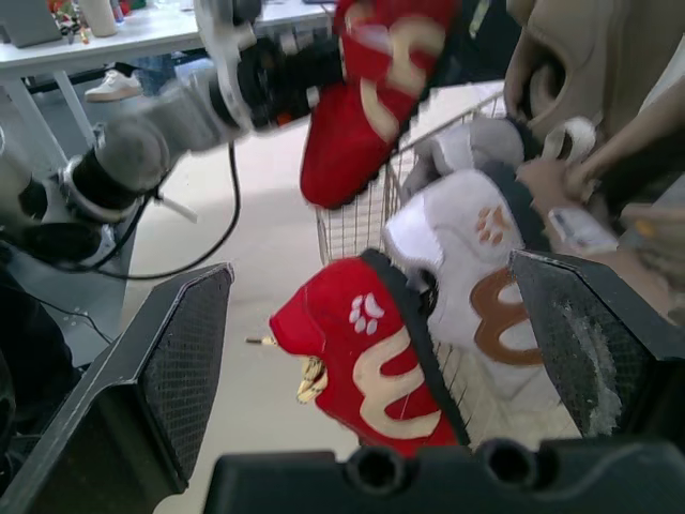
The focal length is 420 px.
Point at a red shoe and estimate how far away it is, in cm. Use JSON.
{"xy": [371, 375], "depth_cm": 19.9}
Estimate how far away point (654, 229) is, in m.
0.164
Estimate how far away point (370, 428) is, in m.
0.208
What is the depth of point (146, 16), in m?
1.268
